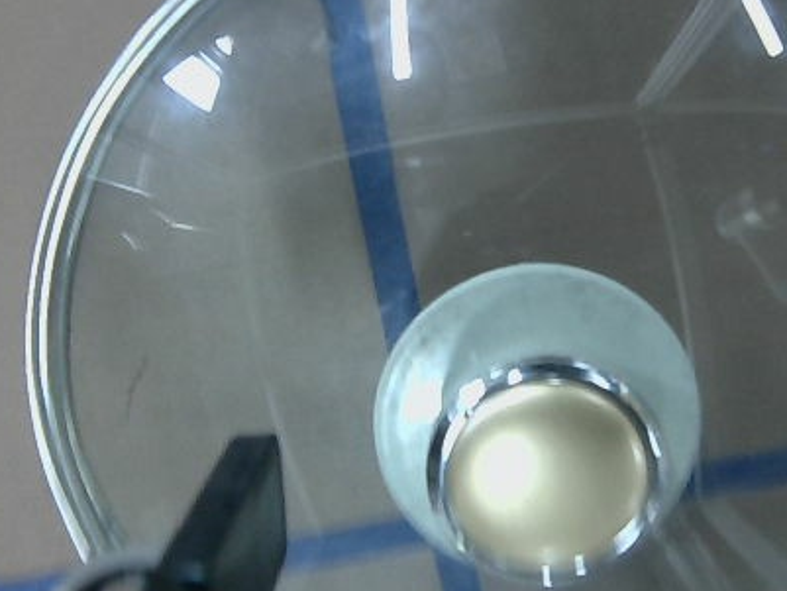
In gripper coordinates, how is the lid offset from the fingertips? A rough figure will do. right: 1 centimetre, up: 5 centimetres, forward: 8 centimetres
